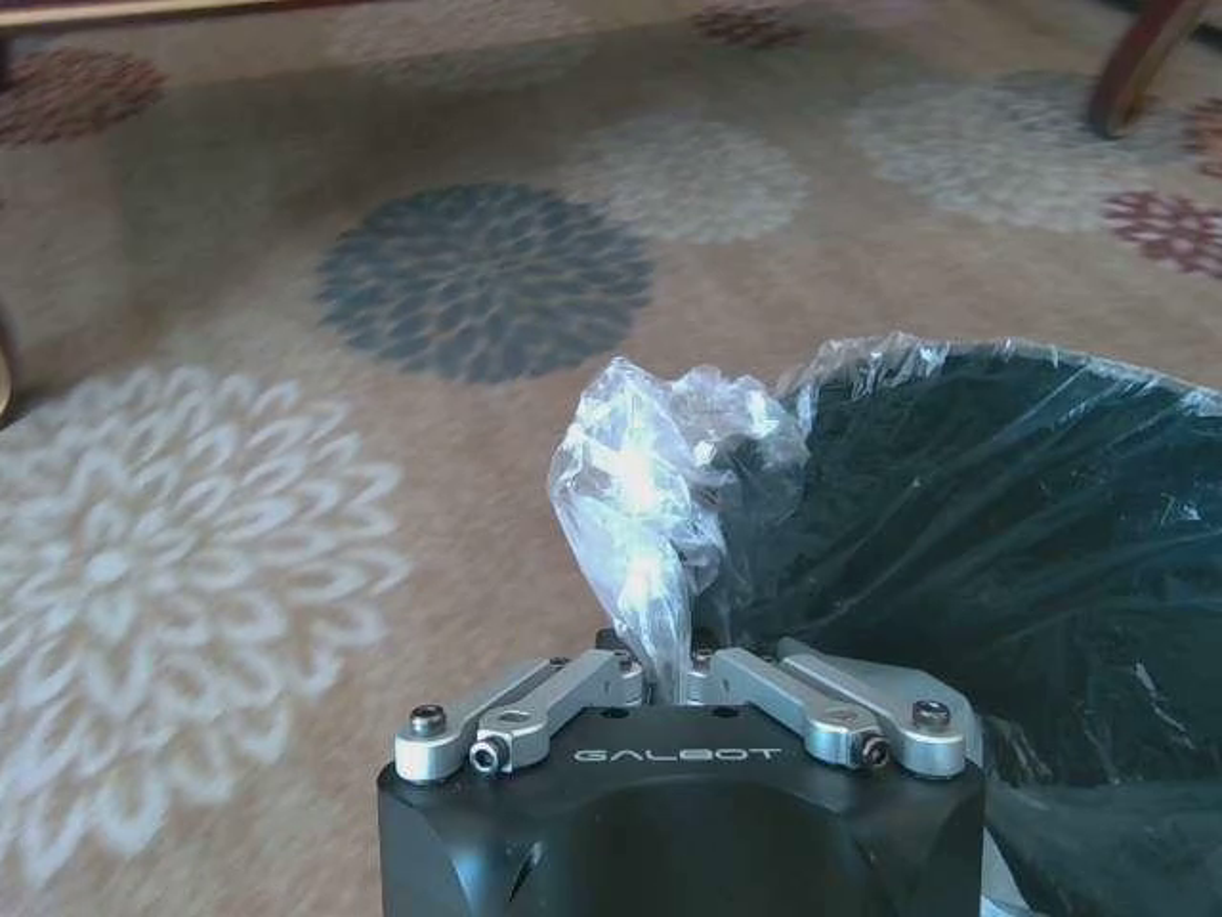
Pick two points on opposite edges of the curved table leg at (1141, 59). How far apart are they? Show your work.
Physical size ≈ 7.0 cm
Edge pixels: (1117, 44), (1158, 70)
Size in pixels = √((1158 - 1117)² + (70 - 44)²) = 49 px
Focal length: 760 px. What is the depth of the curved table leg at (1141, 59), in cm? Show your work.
Depth = focal length × physical size / size in pixels = 760 × 7.0 / 49 = 108.6 cm
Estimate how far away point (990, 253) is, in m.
0.947
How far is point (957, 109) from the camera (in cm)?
121.1
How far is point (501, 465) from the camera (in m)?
0.671
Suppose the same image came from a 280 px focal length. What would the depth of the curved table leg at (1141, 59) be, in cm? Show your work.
Depth = focal length × physical size / size in pixels = 280 × 7.0 / 49 = 40.0 cm
